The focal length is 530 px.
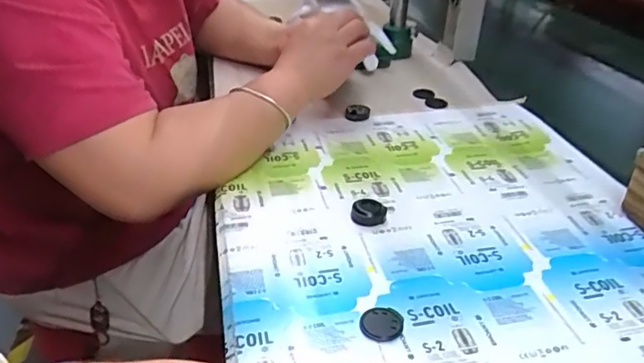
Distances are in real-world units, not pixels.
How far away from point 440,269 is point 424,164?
0.543ft

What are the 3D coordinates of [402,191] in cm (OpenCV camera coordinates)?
(7.9, 1.0, 51.9)

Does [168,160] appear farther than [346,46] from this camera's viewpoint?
No

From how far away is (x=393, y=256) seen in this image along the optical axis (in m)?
0.436

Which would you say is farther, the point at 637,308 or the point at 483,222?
the point at 483,222

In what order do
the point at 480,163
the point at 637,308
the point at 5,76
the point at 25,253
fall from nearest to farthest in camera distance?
1. the point at 637,308
2. the point at 5,76
3. the point at 480,163
4. the point at 25,253

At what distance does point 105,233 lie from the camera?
619 millimetres

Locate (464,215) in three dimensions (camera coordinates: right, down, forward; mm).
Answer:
(129, 31, 480)

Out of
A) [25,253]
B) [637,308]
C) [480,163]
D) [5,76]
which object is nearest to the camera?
[637,308]

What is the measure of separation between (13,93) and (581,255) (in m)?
0.487

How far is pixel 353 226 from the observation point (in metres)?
0.465

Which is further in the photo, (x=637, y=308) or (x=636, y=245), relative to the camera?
(x=636, y=245)

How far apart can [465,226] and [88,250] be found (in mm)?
433

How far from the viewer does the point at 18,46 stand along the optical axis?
425mm

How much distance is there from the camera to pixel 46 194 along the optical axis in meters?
0.601

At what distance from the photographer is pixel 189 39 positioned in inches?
28.45

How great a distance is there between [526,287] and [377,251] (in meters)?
0.118

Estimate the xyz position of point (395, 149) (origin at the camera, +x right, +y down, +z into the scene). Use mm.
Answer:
(81, -36, 587)

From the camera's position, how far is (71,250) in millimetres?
623

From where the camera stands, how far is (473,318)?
37.6cm

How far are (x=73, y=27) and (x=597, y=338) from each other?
46.6cm

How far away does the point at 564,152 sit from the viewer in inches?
22.92

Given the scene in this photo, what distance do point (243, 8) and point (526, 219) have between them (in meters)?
0.543
